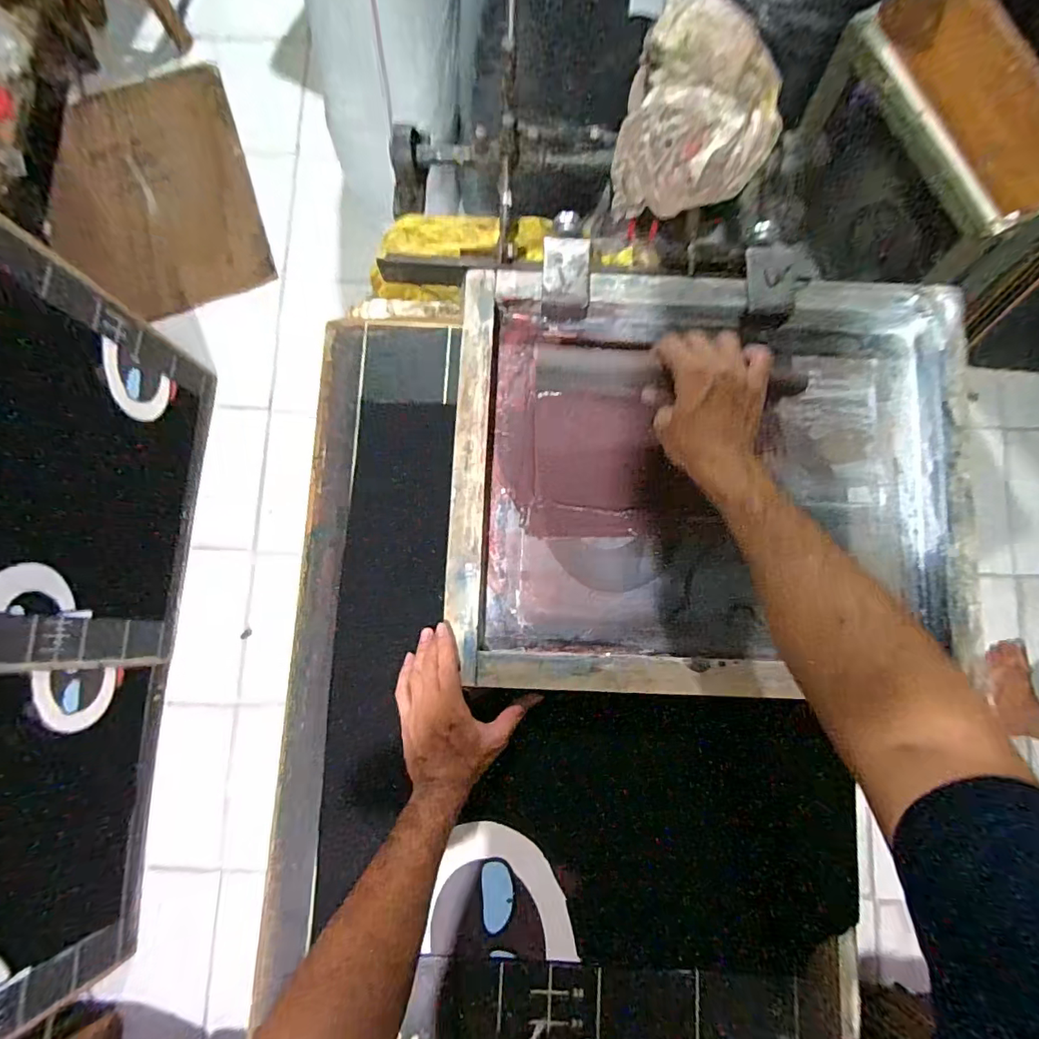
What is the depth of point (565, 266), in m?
0.56
